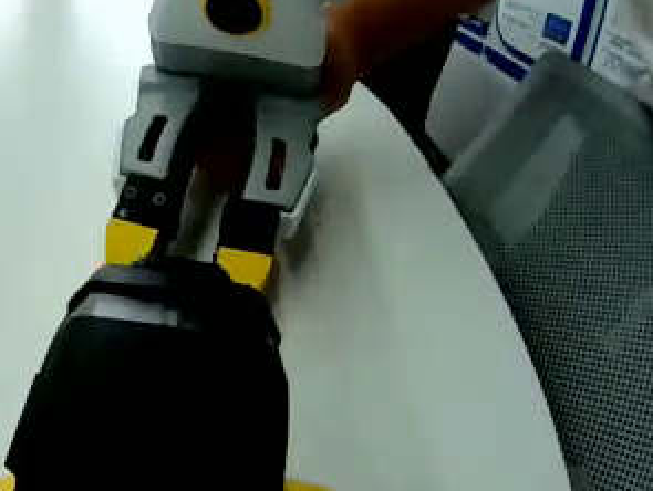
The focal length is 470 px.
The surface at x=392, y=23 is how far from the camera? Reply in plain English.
From the look of it, the surface at x=392, y=23 is 296 millimetres from the camera.
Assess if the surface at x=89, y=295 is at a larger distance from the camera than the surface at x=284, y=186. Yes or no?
no
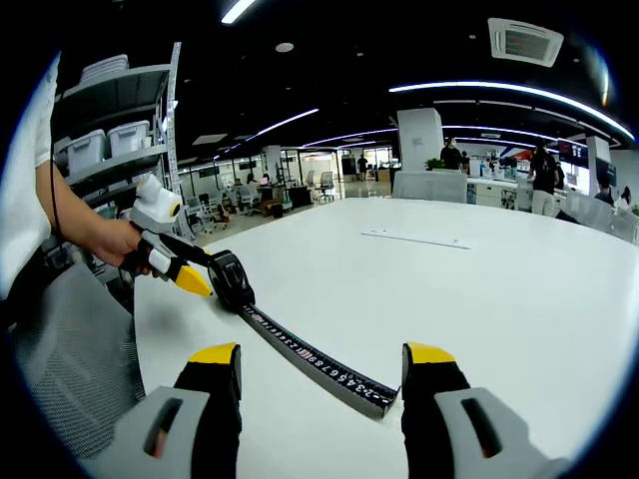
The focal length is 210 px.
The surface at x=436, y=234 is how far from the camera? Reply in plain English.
From the look of it, the surface at x=436, y=234 is 498 millimetres from the camera.
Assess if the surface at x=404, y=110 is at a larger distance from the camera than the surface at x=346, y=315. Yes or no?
yes
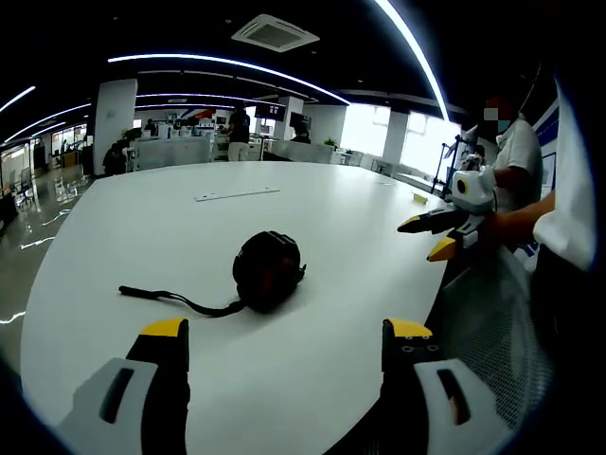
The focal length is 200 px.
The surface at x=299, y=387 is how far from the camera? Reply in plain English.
From the look of it, the surface at x=299, y=387 is 149 millimetres from the camera.
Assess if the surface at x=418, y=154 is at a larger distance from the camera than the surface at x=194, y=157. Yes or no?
yes
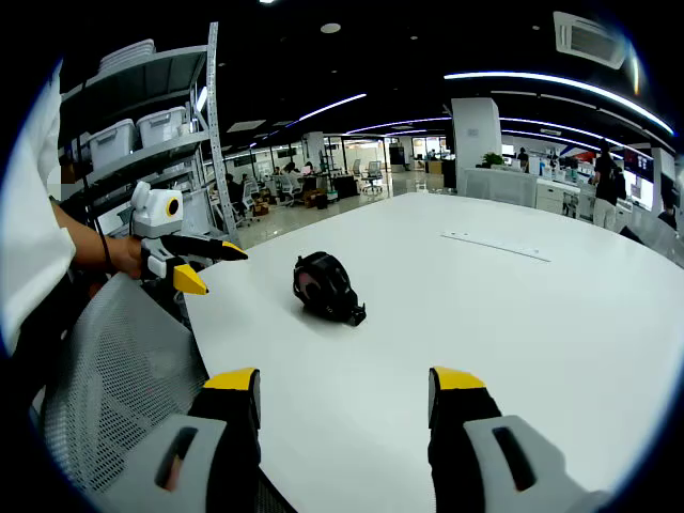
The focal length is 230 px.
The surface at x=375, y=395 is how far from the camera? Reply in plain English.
From the look of it, the surface at x=375, y=395 is 191 millimetres from the camera.
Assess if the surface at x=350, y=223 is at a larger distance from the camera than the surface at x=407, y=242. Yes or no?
yes
